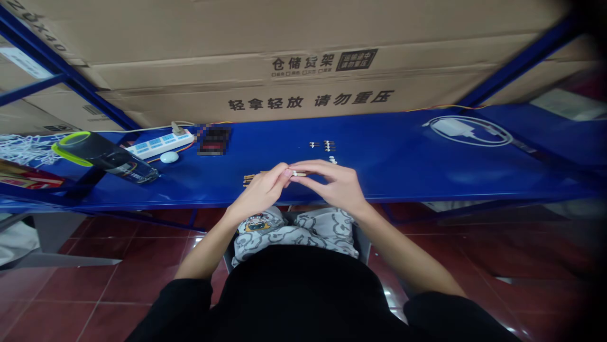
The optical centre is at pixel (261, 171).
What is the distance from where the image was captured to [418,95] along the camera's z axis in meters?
0.457

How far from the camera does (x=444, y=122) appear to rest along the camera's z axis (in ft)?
1.395

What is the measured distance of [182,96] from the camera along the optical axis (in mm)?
440

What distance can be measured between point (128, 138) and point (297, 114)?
0.631 metres

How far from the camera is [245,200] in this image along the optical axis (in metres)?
0.257

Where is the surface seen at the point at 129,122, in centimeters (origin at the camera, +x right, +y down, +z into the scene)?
(-46.0, -22.7, 52.3)

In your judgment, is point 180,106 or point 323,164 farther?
point 180,106

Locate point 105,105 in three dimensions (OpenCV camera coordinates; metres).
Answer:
(-0.482, -0.269, 0.465)

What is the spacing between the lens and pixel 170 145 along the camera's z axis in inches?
18.22

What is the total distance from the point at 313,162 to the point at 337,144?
0.229m

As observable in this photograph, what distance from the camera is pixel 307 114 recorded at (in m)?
0.506

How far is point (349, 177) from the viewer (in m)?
0.225

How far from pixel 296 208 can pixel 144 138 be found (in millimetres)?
884

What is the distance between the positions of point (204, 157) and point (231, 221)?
0.281 m

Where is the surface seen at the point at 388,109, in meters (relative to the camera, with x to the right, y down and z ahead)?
(0.422, -0.273, 0.502)

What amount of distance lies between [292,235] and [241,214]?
0.318 m

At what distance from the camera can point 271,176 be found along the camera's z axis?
0.830 feet

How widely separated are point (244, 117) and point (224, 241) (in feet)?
1.597

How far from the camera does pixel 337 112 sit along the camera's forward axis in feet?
1.651
